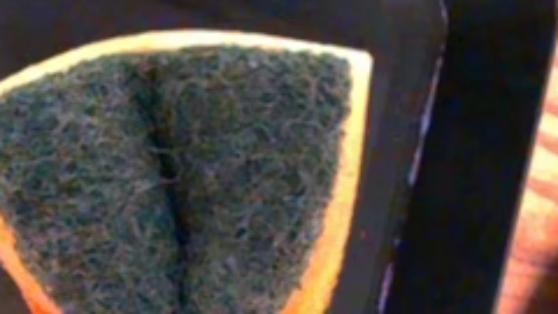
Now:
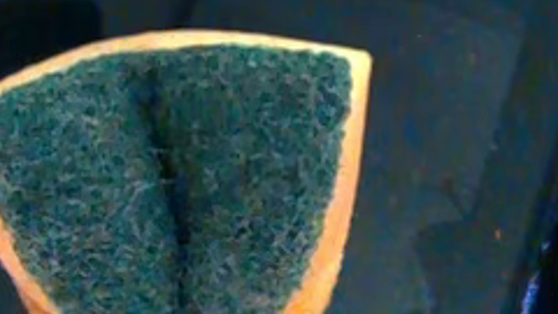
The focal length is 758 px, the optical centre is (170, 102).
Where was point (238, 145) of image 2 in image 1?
moved
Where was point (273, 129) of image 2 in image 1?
moved
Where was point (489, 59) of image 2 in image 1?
hidden
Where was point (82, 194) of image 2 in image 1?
moved
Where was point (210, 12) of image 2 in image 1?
hidden
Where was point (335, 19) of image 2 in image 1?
hidden
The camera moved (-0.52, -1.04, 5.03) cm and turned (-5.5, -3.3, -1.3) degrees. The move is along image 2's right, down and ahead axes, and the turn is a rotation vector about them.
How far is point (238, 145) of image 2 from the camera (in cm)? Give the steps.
Same point in image 1: it moved, so can't triangulate
Depth ≈ 9.2 cm
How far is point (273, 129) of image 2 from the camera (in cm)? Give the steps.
Same point in image 1: it moved, so can't triangulate
Depth ≈ 9.2 cm
